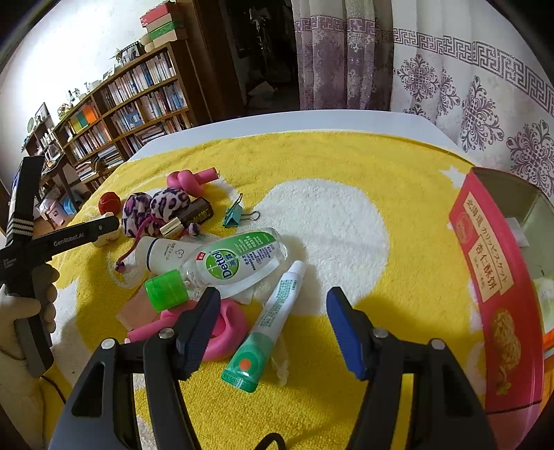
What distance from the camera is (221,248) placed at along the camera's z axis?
0.472 ft

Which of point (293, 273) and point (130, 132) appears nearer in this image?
point (293, 273)

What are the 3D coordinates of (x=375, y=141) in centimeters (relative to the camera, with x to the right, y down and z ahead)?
(15.7, -14.6, 27.4)

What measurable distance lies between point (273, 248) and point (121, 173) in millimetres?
454

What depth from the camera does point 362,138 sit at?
0.932ft

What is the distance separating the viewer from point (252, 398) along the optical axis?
102mm

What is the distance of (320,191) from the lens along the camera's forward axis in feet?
0.701

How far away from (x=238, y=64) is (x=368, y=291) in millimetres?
3159

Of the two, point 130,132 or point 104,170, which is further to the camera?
point 104,170

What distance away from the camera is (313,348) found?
0.390 ft

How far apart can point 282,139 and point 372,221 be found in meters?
0.212

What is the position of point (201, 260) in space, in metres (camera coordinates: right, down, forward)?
(-0.047, 0.015, 0.134)

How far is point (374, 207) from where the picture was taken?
0.188 metres

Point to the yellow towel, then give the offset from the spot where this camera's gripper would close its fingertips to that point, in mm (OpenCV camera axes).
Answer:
[346, 166], offset (90, -122, 110)

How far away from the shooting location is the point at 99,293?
17.5 centimetres

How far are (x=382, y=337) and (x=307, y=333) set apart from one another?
0.214 feet

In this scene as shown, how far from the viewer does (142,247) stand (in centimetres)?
14.7

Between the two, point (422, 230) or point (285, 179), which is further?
point (285, 179)
